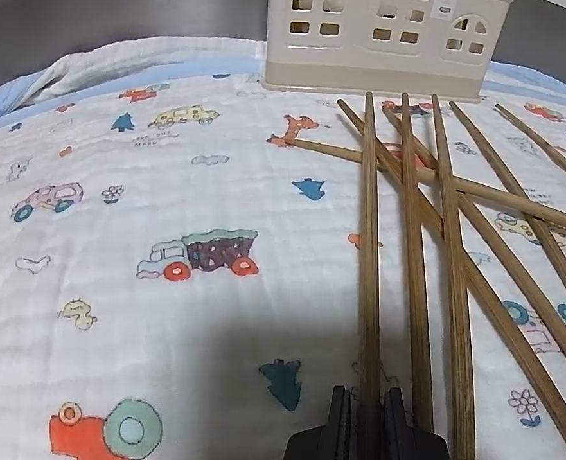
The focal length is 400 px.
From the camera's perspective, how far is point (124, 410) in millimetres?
118

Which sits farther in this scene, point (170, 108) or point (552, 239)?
point (170, 108)

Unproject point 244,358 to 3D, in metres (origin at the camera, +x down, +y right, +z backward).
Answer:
(0.044, -0.014, -0.133)

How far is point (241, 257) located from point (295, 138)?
106 millimetres

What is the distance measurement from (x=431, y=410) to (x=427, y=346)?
0.084 feet

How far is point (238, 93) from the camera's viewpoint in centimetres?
30.1

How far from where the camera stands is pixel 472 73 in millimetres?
299

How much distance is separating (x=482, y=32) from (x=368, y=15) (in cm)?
9.8

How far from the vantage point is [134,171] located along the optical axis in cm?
22.2

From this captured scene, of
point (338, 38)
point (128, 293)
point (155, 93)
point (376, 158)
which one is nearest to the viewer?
point (128, 293)

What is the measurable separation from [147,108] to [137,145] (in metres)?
0.06

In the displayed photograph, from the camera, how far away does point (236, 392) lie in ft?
0.41

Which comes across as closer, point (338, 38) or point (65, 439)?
point (65, 439)

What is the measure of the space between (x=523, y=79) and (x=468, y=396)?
435 millimetres

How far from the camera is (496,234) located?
0.18 meters

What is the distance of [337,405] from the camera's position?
101 mm

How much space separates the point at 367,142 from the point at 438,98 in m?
0.12

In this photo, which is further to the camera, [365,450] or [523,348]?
[523,348]

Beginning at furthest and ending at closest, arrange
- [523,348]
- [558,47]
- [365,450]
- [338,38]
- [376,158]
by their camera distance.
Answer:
[558,47] > [338,38] > [376,158] > [523,348] > [365,450]

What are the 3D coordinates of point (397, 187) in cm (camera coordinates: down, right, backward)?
(-2.4, 6.1, -21.0)

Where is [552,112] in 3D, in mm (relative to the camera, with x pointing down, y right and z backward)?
(-138, 270, -333)

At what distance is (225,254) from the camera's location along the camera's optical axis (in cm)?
17.1

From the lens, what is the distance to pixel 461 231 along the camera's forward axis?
0.18 meters
